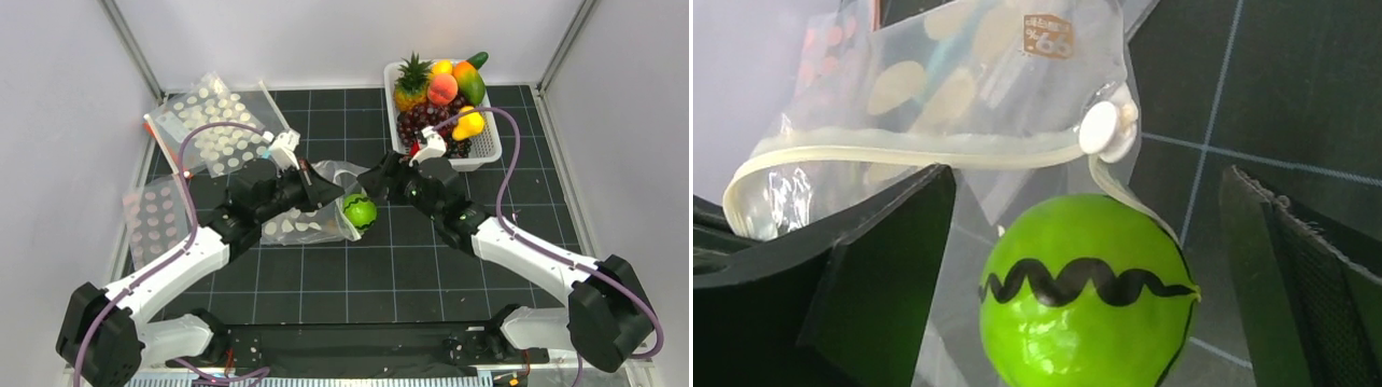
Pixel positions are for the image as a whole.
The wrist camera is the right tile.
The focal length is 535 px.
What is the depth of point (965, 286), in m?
0.419
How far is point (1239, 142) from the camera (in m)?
0.306
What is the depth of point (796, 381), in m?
0.074
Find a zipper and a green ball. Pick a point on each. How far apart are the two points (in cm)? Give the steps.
Zipper: at (915, 158), depth ≈ 15.2 cm
Green ball: at (1082, 321), depth ≈ 16.7 cm
Gap in the image plane ≈ 7.1 cm
Depth gap = 16.7 - 15.2 = 1.5 cm
Total distance = √(gap in the image plane² + depth gap²) = √(7.1² + 1.5²) = 7.3 cm
